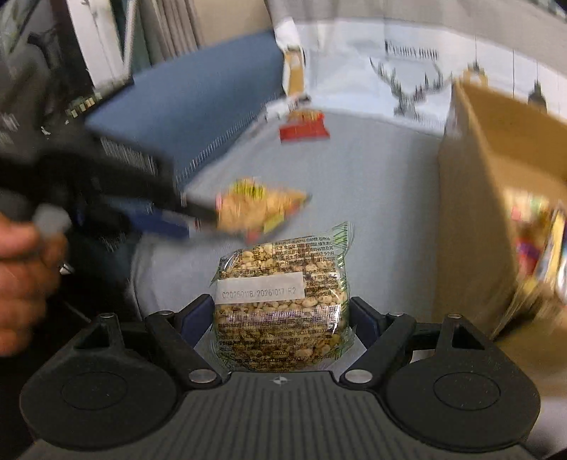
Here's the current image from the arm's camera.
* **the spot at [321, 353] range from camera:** 11 centimetres.
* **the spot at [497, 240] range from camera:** 11 centimetres.
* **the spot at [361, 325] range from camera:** 11 centimetres.
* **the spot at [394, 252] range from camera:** 26 centimetres.
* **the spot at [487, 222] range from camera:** 13 centimetres.
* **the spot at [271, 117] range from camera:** 48 centimetres.
